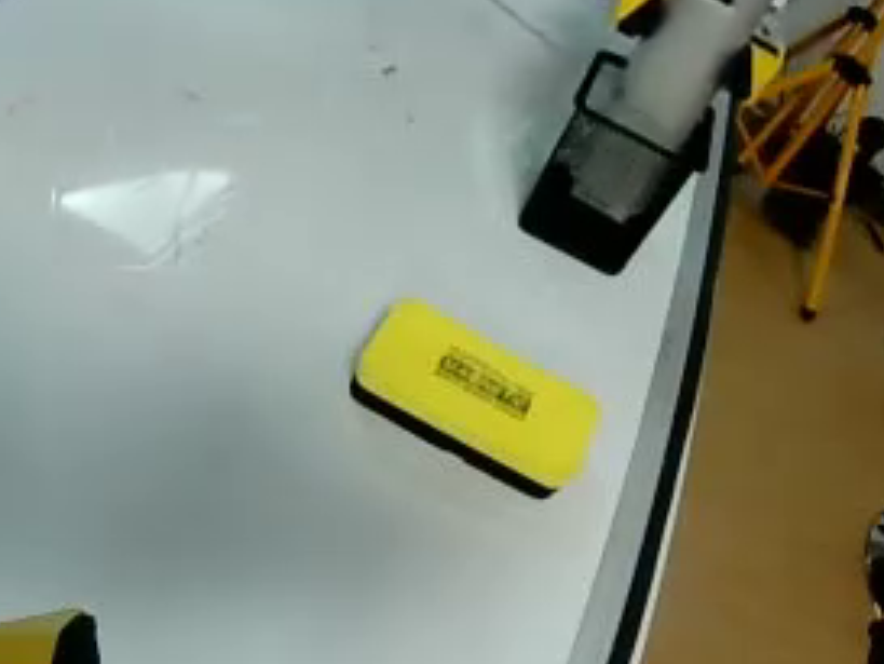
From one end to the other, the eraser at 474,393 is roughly 0.113 m.
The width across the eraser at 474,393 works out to 0.054 m.
